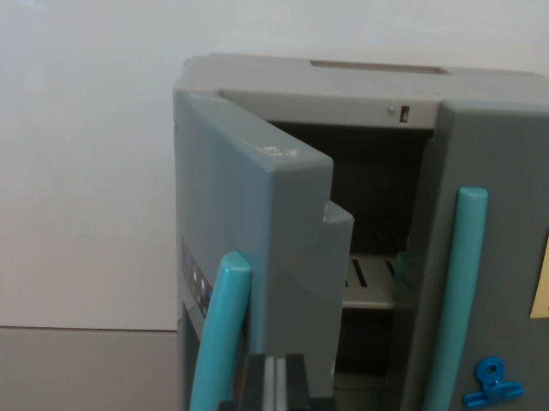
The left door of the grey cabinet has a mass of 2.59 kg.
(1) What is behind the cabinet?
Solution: A plain, pale wall
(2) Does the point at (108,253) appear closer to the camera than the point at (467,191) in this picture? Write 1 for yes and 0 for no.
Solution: 0
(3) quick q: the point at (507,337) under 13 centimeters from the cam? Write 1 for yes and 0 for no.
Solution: 0
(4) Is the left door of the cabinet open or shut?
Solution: The left door is open.
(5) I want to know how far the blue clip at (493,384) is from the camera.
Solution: approx. 31.3 centimeters
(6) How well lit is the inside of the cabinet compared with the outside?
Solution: The inside is dark and shadowy, while the outside is more evenly lit.
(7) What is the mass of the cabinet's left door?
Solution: The left door has a mass of 2.59 kg.
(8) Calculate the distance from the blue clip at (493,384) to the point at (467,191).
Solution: approx. 12.5 centimeters
